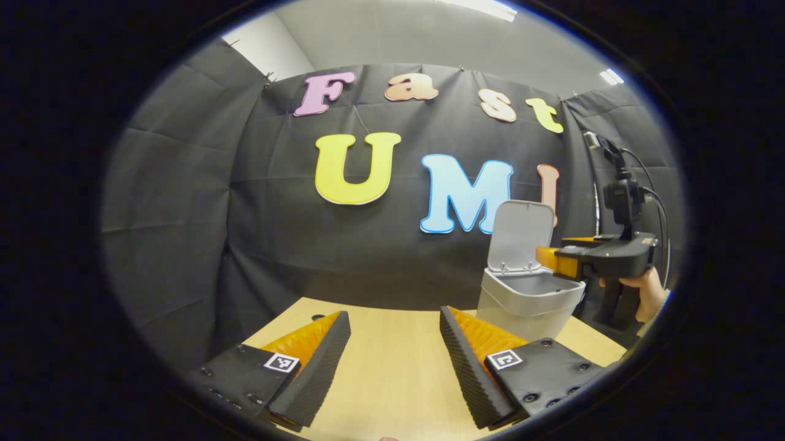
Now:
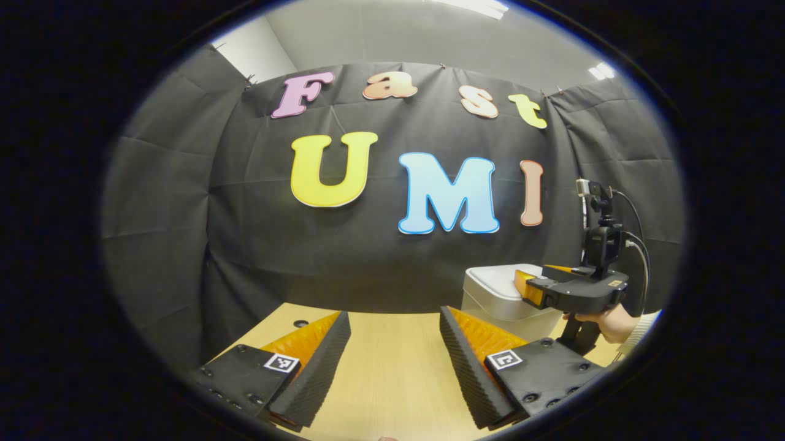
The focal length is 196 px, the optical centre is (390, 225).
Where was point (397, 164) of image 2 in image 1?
[419, 165]
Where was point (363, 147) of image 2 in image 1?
[387, 147]
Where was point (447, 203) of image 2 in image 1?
[467, 204]
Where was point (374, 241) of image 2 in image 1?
[396, 238]
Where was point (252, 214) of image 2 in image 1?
[274, 210]
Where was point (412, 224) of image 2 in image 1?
[433, 223]
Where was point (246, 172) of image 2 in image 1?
[268, 168]
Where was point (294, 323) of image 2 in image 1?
[312, 318]
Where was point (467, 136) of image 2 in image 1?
[487, 139]
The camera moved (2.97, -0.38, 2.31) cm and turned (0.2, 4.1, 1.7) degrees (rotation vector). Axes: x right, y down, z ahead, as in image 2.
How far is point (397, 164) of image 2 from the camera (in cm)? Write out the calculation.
Match in image 1: (419, 165)
Lens distortion: too large to triangulate
Depth ≈ 71.3 cm
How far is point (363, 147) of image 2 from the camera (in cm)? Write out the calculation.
Match in image 1: (387, 147)
Lens distortion: too large to triangulate
Depth ≈ 70.4 cm
